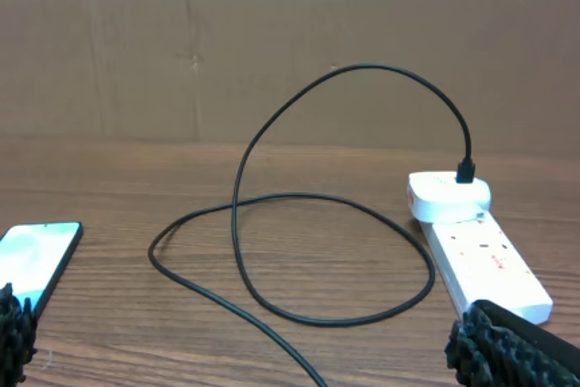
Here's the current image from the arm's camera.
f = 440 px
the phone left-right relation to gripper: Left.
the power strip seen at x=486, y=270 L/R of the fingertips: Right.
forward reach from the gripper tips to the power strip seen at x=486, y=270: 20.3cm.
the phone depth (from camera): 39.3cm.
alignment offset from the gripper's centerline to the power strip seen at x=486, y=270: 18.1cm right / 14.8cm down.
